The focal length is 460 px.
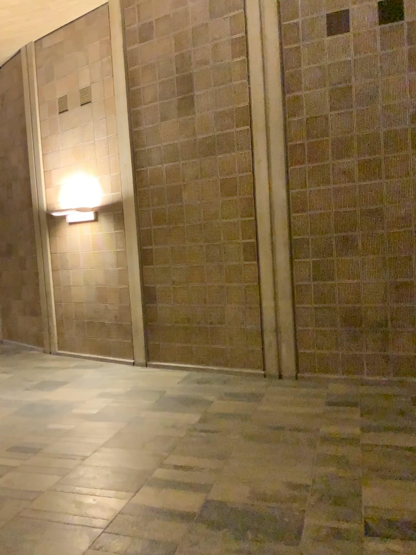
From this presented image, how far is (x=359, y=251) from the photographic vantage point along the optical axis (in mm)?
4805

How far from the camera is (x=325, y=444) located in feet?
11.2

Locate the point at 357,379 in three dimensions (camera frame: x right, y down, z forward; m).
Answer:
(1.59, 1.14, 4.86)

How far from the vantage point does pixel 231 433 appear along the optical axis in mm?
3705

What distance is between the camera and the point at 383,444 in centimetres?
334

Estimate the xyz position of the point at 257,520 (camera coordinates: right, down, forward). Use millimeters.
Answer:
(278, 1365, 2523)

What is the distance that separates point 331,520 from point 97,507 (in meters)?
1.35

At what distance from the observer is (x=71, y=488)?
298 cm

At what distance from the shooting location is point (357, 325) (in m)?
4.86

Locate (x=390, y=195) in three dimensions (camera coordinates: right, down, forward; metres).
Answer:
(1.85, -0.77, 4.64)

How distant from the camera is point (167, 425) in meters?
3.95

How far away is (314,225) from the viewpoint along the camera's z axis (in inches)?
196

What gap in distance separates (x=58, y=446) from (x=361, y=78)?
4475 mm

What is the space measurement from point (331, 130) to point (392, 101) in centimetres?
63

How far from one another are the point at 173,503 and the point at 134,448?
852mm

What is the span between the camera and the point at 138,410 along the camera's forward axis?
14.3 feet

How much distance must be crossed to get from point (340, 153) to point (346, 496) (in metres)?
3.35
